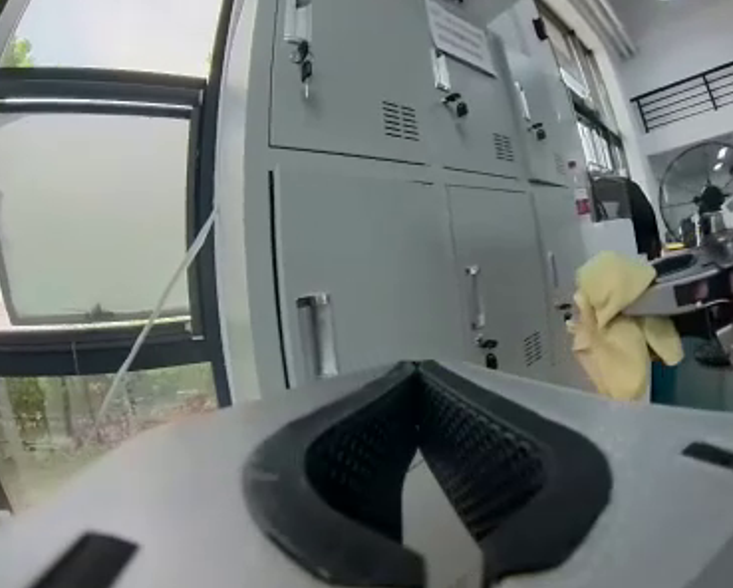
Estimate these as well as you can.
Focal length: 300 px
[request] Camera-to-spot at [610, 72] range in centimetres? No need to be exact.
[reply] I'd say 333 cm.
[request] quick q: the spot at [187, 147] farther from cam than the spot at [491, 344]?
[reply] yes
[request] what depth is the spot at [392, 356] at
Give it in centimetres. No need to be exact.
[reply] 42 cm or so.
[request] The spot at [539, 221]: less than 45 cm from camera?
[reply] no
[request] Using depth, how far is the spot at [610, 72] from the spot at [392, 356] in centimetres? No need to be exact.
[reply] Somewhere around 653 cm.
